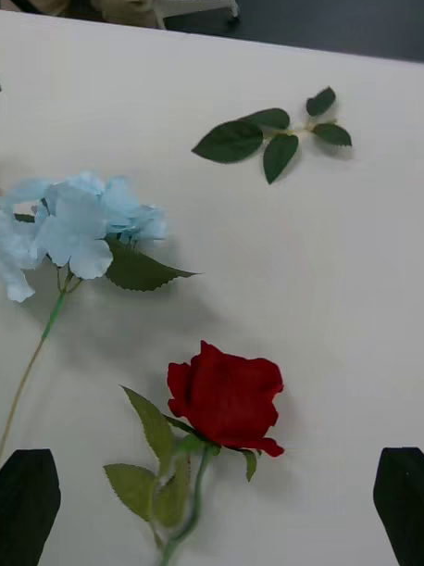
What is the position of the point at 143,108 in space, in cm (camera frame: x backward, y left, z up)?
(-43.4, 8.2, 21.0)

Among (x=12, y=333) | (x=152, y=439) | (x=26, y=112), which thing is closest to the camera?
(x=152, y=439)

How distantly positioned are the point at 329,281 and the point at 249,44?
1.059ft

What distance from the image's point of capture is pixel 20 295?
0.918ft

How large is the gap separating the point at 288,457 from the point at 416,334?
13.4cm

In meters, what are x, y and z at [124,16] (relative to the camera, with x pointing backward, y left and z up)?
(-1.078, 0.265, 0.808)

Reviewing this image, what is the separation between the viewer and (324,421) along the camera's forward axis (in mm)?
271

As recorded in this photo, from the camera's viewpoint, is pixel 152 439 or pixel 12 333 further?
pixel 12 333

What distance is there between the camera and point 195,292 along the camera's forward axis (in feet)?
1.085

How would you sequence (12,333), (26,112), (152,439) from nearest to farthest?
(152,439) < (12,333) < (26,112)

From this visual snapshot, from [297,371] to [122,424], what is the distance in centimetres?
15.0

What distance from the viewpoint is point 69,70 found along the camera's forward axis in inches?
19.41

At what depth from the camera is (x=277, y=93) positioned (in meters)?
0.398

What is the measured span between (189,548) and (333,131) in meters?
0.376

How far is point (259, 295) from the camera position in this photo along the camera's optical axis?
0.317m

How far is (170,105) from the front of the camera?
16.76 inches

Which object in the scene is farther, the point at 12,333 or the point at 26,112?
the point at 26,112

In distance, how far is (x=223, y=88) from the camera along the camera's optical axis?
41.8 centimetres

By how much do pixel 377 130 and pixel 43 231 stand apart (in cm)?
31.8

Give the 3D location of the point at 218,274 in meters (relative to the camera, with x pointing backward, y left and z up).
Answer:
(-0.333, -0.006, 0.008)

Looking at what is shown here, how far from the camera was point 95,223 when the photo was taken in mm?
262

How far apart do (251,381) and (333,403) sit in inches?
3.03
